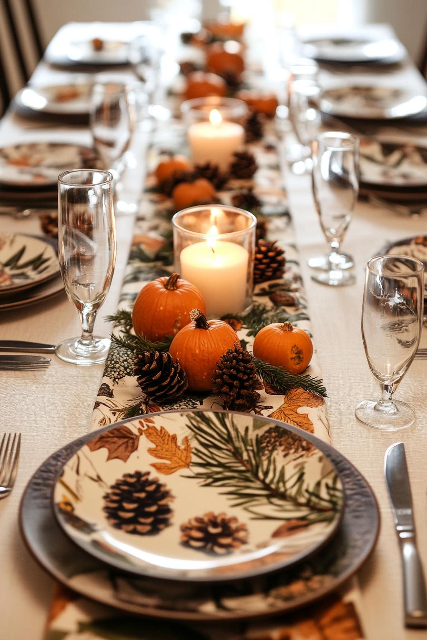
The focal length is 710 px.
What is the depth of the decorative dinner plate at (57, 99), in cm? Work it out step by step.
Edge pixels: (14, 99), (90, 99)
Real span ≈ 21.7 cm
Span in the image = 90 − 14 = 76 px
Distance = focal length × real span / span in the image = 710 × 21.7 / 76 = 202.7 cm
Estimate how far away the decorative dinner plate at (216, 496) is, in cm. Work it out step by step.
Edge pixels: (52, 495), (344, 495)
Real span ≈ 25.6 cm
Span in the image = 344 − 52 = 292 px
Distance = focal length × real span / span in the image = 710 × 25.6 / 292 = 62.2 cm
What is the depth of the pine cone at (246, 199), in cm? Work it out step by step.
Edge pixels: (231, 203), (261, 203)
Real span ≈ 5.6 cm
Span in the image = 261 − 231 = 30 px
Distance = focal length × real span / span in the image = 710 × 5.6 / 30 = 132.5 cm
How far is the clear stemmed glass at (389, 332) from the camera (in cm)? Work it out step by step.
Edge pixels: (396, 256), (386, 431)
Real span ≈ 18.7 cm
Span in the image = √((396 − 386)² + (431 − 256)²) = 175 px
Distance = focal length × real span / span in the image = 710 × 18.7 / 175 = 75.9 cm
